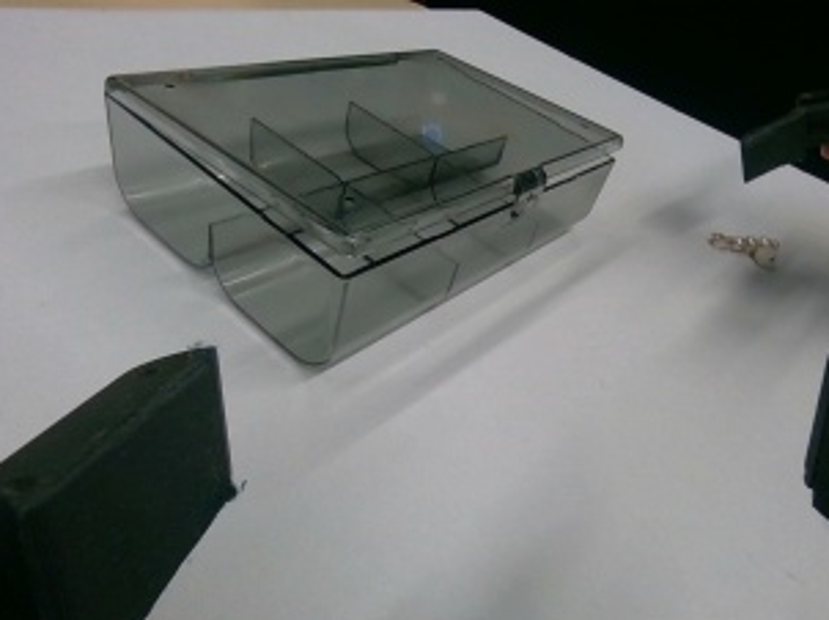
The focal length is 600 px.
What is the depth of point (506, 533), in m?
0.175
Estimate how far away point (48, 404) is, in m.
0.164
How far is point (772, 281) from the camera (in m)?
0.345
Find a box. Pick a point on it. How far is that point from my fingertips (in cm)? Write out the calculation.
Where the fingertips would meet: pixel (514, 368), depth ~ 11.4 cm
Box: pixel (454, 176), depth ~ 30.2 cm
Ahead = object depth - fingertip depth = 30.2 - 11.4 = 18.8 cm
Right of the fingertips ~ -1.5 cm
Down from the fingertips ~ -8.5 cm
Straight-line distance = sqrt(ahead**2 + right**2 + down**2) = sqrt(18.8**2 + (-1.5)**2 + (-8.5)**2) = 20.7 cm
